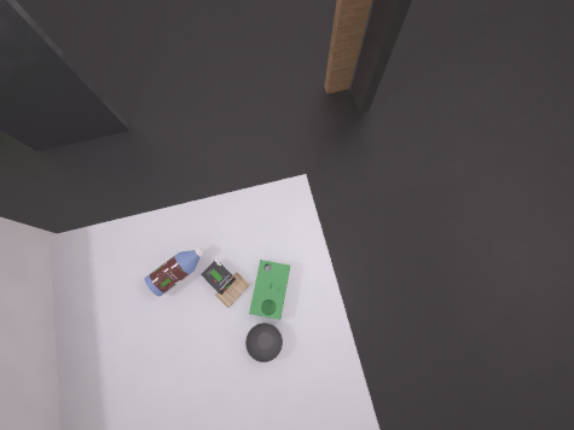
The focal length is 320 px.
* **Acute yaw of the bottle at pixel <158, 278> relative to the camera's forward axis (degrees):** 55 deg
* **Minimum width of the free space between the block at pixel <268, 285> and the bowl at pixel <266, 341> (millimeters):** 12 millimetres
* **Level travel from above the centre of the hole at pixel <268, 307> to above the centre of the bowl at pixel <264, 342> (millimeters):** 84 millimetres
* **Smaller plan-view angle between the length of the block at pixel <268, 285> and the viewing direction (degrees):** 14 deg
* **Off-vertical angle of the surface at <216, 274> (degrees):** 79 deg
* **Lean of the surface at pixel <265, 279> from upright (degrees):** 88 deg
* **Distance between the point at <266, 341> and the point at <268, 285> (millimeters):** 141 millimetres
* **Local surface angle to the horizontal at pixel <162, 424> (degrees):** 0 deg
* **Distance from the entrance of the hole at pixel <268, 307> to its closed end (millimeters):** 24 millimetres
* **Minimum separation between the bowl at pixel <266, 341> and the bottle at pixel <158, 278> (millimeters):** 211 millimetres
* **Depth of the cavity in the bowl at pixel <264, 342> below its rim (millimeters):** 30 millimetres
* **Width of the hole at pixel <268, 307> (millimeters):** 38 millimetres
